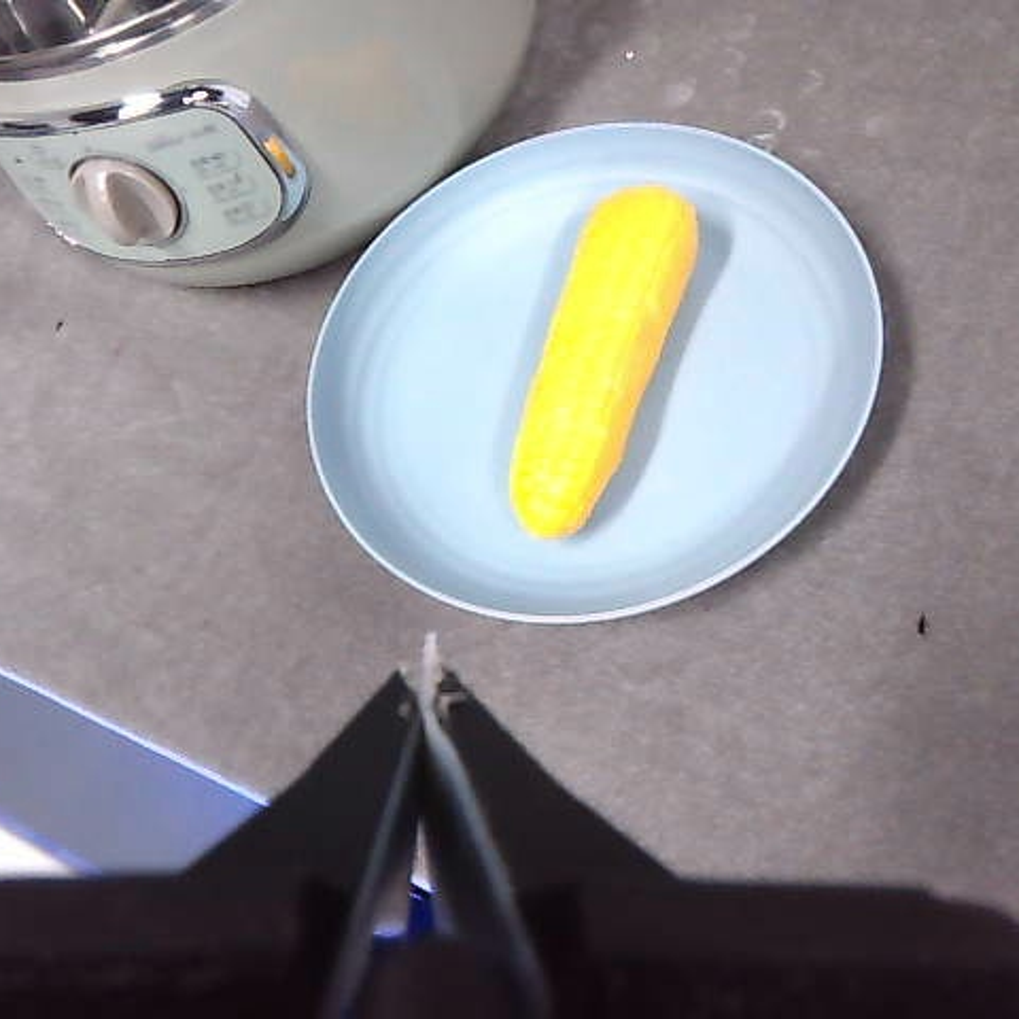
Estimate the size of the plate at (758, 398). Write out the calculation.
True size ≈ 19.8 cm
Opposite edges: (330, 497), (863, 248)
Size in pixels = √((863 − 330)² + (497 − 248)²) = 588 px
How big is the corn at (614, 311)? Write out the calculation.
True size ≈ 13.0 cm
Opposite edges: (532, 532), (660, 188)
Size in pixels = √((660 − 532)² + (532 − 188)²) = 367 px
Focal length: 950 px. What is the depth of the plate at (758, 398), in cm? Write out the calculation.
Distance = focal length × true size ÷ size in pixels = 950 × 19.8 ÷ 588 = 32.0 cm
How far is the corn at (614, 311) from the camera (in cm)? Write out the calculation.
Distance = focal length × true size ÷ size in pixels = 950 × 13.0 ÷ 367 = 33.7 cm
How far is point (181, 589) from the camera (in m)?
0.379
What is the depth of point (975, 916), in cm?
5.7
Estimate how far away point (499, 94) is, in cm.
39.4
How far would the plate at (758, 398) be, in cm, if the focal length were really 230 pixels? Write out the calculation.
Distance = focal length × true size ÷ size in pixels = 230 × 19.8 ÷ 588 = 7.7 cm
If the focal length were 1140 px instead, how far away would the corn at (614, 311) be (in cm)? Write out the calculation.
Distance = focal length × true size ÷ size in pixels = 1140 × 13.0 ÷ 367 = 40.4 cm
